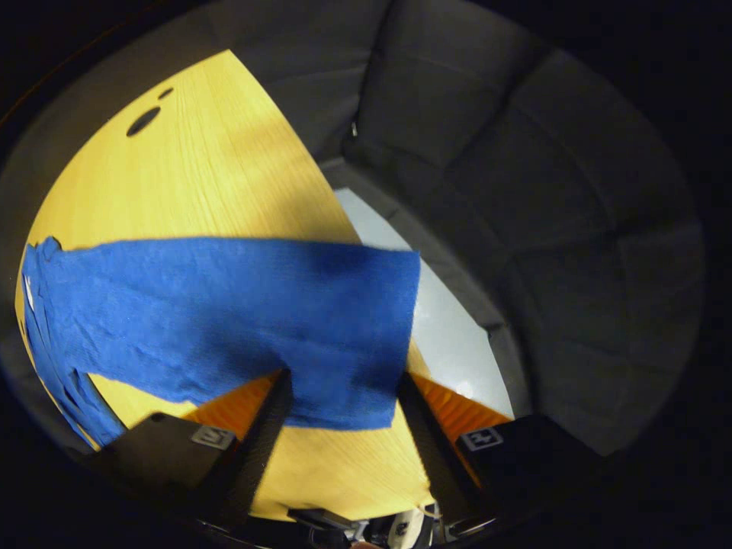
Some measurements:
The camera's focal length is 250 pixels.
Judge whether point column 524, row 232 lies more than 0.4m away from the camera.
yes

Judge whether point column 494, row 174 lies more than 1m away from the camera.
no

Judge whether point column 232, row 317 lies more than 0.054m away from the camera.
yes

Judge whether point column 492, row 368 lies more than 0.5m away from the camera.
yes

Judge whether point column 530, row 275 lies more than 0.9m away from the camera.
no

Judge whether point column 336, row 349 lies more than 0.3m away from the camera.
no

